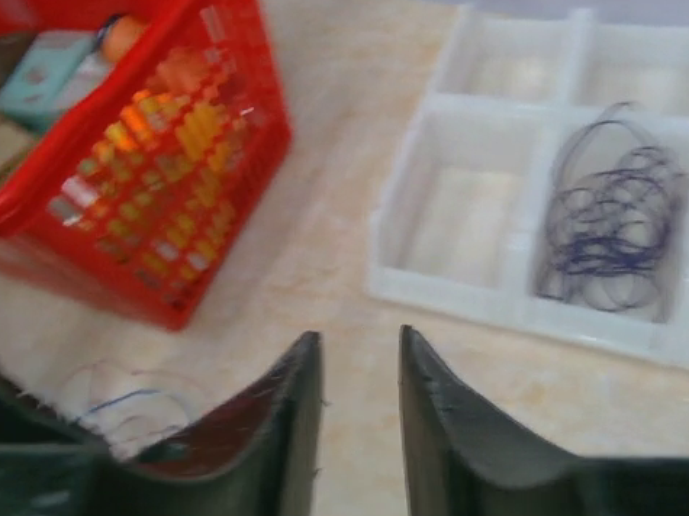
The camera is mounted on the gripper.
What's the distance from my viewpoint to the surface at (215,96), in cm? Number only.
48.0
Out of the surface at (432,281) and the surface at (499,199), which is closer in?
surface at (432,281)
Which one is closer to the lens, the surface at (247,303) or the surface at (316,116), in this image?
surface at (247,303)
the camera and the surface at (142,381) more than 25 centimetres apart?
yes
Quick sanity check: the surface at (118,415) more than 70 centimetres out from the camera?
no
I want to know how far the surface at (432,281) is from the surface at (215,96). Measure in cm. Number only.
23.7
